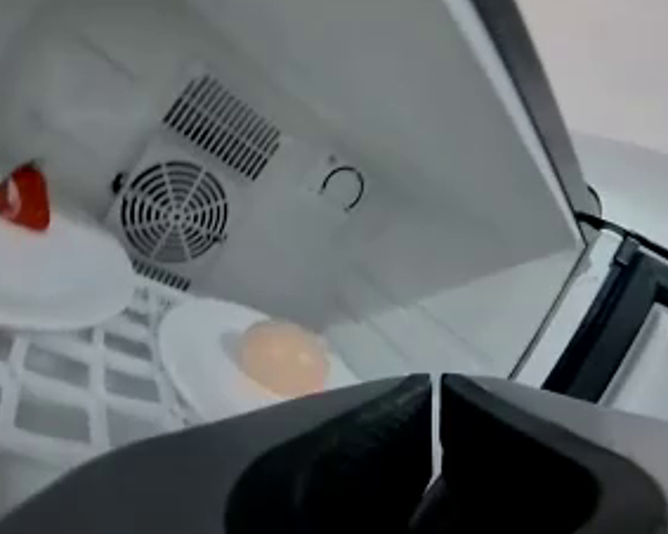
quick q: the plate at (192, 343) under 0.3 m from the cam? Yes
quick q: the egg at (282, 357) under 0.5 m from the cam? Yes
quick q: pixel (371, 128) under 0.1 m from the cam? No
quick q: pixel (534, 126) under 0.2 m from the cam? Yes
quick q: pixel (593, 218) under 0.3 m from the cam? Yes
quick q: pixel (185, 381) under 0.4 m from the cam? Yes
